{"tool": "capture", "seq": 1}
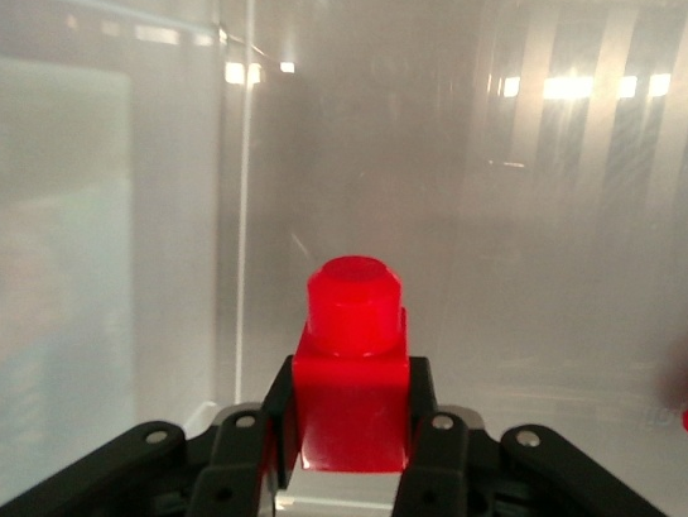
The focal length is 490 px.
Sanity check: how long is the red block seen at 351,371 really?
Based on the photo, the length of the red block seen at 351,371 is estimated at 6.3 cm.
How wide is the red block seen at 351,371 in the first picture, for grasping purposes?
A gripper closing on the red block seen at 351,371 in the first picture needs an opening of about 3.3 cm.
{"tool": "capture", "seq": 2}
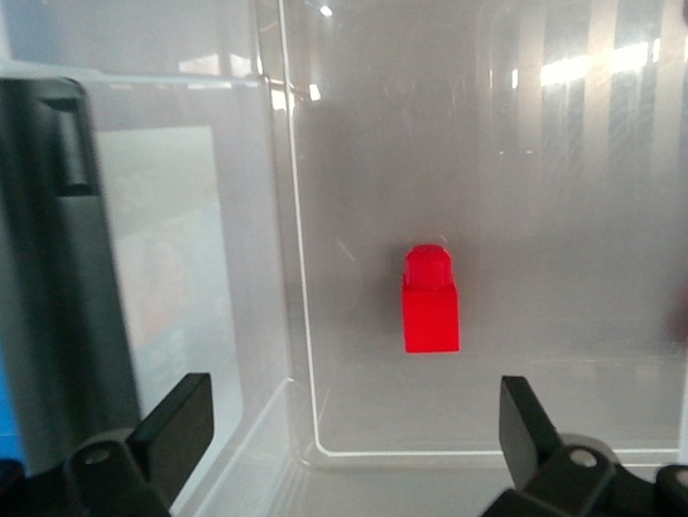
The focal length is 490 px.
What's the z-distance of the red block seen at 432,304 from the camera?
As far as I can tell, the red block seen at 432,304 is 26.6 cm from the camera.
